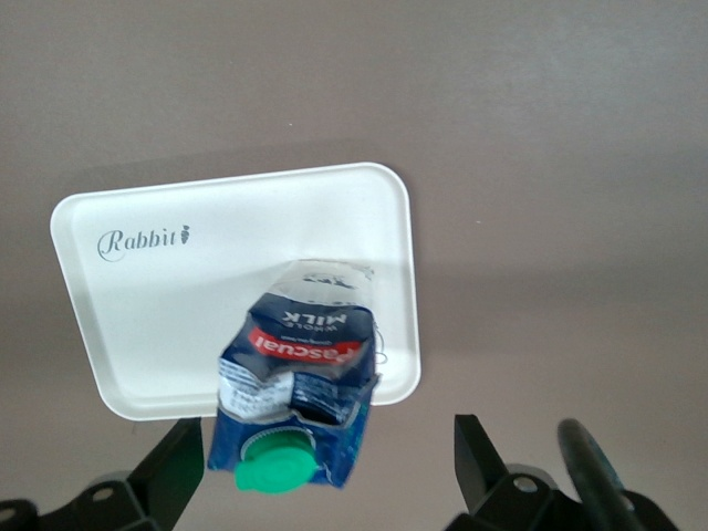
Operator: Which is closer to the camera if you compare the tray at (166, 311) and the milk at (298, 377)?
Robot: Pretty sure it's the milk.
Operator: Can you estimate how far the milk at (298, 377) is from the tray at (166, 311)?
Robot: Just about 24.7cm.
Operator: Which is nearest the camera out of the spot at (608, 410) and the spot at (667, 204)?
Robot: The spot at (667, 204) is closest.
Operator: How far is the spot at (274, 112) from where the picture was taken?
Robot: Around 34.0cm.
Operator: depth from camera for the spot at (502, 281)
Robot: 37.1cm from the camera.
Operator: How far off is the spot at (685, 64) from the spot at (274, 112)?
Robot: ~31.4cm
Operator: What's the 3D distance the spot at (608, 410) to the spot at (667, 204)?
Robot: About 19.7cm.
